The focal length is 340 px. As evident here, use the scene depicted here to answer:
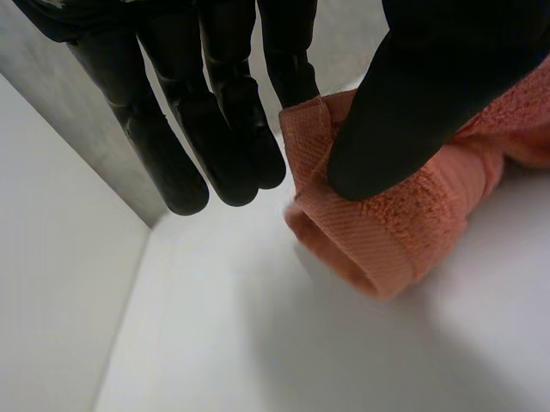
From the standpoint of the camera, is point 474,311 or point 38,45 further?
point 38,45

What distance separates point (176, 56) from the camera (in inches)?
4.35

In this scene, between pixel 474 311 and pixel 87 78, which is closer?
pixel 474 311

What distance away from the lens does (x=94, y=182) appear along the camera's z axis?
51.8 centimetres

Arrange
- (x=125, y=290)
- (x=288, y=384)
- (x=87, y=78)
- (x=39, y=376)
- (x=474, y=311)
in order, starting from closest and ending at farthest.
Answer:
1. (x=474, y=311)
2. (x=288, y=384)
3. (x=39, y=376)
4. (x=125, y=290)
5. (x=87, y=78)

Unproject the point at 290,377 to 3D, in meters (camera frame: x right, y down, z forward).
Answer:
(0.008, 0.092, 0.184)

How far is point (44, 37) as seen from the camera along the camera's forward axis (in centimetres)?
47.0

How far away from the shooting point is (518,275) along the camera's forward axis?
0.153 meters

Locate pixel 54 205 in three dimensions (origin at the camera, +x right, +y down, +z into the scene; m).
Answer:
(-0.268, -0.004, 0.405)

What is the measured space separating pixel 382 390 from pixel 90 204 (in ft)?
1.493

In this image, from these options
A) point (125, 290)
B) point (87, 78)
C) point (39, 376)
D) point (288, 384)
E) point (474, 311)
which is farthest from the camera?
point (87, 78)

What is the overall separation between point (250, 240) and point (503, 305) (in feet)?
0.721

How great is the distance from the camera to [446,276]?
0.174 meters

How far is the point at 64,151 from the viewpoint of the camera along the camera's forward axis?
19.49 inches

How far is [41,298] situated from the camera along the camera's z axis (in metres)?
0.309

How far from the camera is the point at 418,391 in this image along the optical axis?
14.1cm

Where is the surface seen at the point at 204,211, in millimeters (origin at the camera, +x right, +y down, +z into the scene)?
(-100, 4, 476)

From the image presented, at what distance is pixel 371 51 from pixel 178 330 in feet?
1.704

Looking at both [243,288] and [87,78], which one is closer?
[243,288]

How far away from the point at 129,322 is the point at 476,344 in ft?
1.080

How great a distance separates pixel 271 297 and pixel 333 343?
0.071 m

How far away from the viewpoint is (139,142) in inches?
4.36

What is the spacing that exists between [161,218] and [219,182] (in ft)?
1.637
